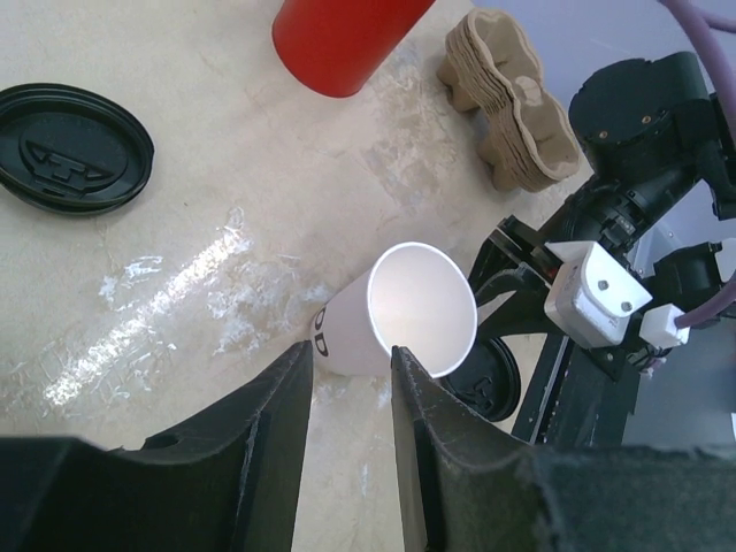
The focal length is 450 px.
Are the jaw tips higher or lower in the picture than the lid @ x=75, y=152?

Lower.

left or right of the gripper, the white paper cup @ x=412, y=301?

Right.

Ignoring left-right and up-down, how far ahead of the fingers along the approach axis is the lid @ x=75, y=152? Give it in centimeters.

Approximately 17.6 centimeters.

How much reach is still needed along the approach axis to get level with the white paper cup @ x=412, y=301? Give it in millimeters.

Approximately 137 millimeters.

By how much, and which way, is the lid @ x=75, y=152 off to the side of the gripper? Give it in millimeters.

Left: 187 millimeters.

